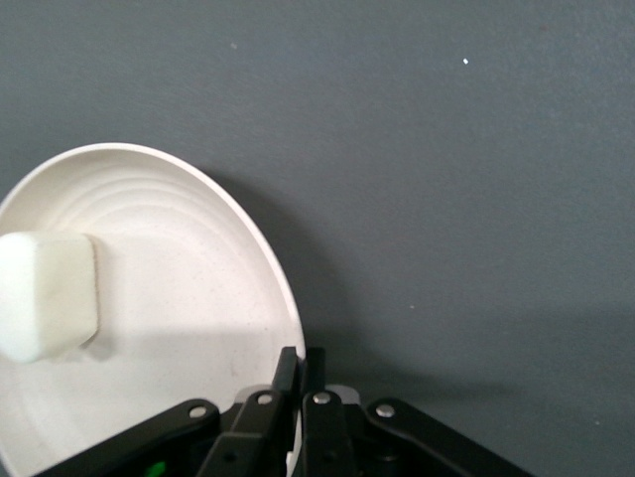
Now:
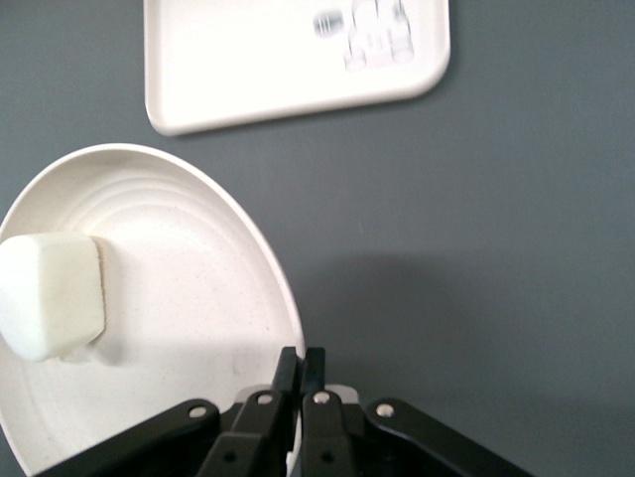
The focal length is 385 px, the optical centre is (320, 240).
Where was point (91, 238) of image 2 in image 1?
moved
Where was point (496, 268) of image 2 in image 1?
[474, 79]
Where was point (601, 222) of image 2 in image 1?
out of view
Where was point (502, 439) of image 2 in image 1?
[495, 378]
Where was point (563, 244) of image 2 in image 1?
[592, 17]
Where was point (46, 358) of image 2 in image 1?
moved
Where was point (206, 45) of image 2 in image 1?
out of view
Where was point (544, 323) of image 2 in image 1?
[561, 166]
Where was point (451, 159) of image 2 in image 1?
out of view
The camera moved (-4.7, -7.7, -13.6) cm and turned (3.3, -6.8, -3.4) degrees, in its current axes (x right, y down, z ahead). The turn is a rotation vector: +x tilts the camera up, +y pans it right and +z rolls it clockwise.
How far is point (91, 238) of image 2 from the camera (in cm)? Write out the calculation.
Match in image 1: it moved, so can't triangulate
Depth ~ 20.0 cm
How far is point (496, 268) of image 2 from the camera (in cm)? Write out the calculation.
Match in image 1: (474, 79)
Lens distortion: small
With the camera's turn undone = (474, 79) rotated by (-3.3, 6.8, 3.4) degrees = (535, 107)
Parallax in y = 107 - 268 = -161 px
Pixels from centre = 107 - 240 = -133 px
Depth = (focal length * move down - pixels from centre * move ahead) / parallax = (385 * (-7.7) - (-133) * (-13.6)) / (-161) = (-2964.5 - 1808.8) / (-161) = -4773.3 / (-161) = 29.6 cm
